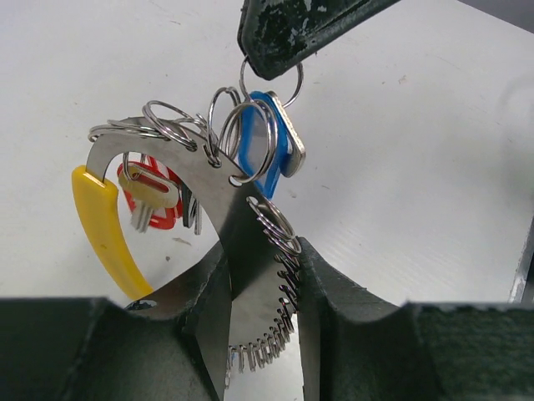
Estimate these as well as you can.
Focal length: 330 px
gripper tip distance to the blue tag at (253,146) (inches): 2
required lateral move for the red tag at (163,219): left
